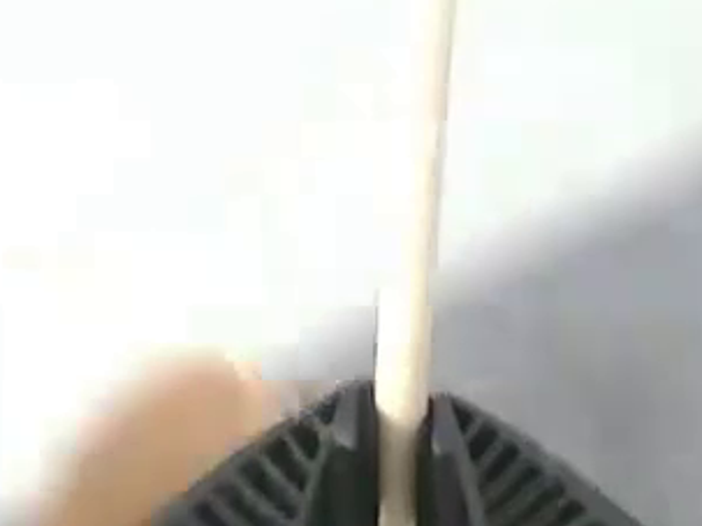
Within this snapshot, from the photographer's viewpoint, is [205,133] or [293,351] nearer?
[205,133]

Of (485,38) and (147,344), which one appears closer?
(485,38)

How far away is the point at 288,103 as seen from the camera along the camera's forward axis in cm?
42.8

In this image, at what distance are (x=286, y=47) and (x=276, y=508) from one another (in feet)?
1.05

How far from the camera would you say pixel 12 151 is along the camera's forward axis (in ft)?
1.43

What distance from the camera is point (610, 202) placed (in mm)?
473

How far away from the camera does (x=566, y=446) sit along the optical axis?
419 millimetres

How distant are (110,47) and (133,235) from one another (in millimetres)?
92

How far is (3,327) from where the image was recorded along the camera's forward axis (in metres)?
0.50

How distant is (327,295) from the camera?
505mm

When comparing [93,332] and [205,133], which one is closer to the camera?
[205,133]

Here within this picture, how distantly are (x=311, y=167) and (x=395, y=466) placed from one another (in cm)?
32.7

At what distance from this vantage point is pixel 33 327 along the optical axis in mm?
501

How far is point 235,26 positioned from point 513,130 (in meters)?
0.12

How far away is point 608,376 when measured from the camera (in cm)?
42.9

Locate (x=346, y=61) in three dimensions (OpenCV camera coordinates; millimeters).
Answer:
(-2, -80, 417)

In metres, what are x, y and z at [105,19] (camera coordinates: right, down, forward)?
(-0.092, -0.091, 0.400)

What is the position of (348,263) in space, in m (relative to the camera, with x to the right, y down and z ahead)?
(-0.001, 0.000, 0.491)

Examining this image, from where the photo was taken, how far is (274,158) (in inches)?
17.57

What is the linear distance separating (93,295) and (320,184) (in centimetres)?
11.9

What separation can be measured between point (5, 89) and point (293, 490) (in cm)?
34.4
